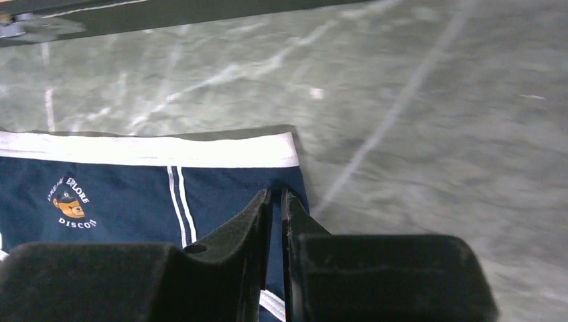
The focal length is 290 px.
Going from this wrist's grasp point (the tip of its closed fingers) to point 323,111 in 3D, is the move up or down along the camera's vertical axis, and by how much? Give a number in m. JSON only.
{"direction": "up", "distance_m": 0.041}

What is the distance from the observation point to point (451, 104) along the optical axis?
0.403 feet

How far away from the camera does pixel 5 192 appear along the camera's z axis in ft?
0.66

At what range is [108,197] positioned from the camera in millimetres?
179

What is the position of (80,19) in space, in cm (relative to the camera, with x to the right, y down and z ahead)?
(-8.5, -5.7, 11.7)

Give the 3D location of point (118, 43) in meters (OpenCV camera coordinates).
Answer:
(-0.092, -0.062, 0.154)

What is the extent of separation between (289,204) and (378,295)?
3.51 inches

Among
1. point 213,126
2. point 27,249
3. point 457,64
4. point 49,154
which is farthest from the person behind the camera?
point 49,154

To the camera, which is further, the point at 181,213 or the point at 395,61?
the point at 181,213

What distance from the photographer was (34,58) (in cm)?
17.1

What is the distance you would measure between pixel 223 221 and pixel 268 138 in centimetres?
5.6

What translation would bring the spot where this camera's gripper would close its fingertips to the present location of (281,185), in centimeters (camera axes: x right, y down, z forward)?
(0.2, -0.5, 0.0)

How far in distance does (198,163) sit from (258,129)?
0.04 meters

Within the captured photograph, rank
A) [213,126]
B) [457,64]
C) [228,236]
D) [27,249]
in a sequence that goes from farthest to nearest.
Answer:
1. [213,126]
2. [457,64]
3. [228,236]
4. [27,249]

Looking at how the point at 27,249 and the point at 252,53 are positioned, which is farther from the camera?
the point at 252,53

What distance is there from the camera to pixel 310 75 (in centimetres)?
13.4

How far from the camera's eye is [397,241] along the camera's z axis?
0.04m

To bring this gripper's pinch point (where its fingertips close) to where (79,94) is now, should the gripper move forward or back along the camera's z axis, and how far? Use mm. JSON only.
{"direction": "forward", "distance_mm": 20}

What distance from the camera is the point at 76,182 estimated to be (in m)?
0.18

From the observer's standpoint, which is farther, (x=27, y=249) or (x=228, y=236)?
(x=228, y=236)

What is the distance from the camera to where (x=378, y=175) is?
5.45 inches

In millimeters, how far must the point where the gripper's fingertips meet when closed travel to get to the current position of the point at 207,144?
47

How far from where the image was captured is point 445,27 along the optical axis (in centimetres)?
11.6

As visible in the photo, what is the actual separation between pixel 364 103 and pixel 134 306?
12.0 cm

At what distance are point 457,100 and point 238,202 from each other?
115mm

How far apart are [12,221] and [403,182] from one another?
0.27m

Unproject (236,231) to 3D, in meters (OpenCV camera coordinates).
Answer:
(-0.016, 0.022, 0.091)
